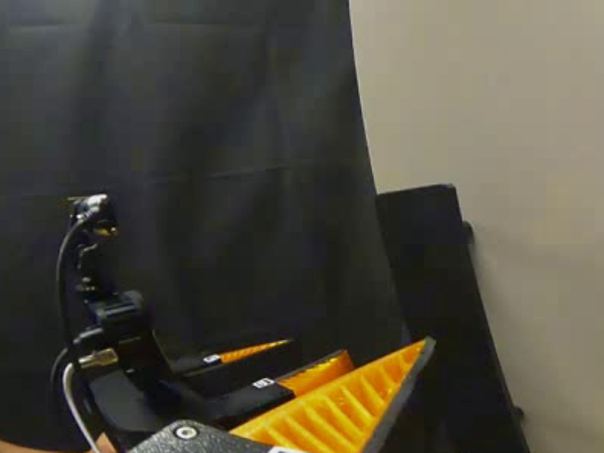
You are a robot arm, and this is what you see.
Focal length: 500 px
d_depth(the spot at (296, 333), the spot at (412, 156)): 931 mm
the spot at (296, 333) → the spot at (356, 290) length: 180 mm
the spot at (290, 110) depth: 1116 mm
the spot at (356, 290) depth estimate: 1097 mm
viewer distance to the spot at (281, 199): 1110 mm
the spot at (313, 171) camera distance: 1111 mm
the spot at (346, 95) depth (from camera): 1111 mm
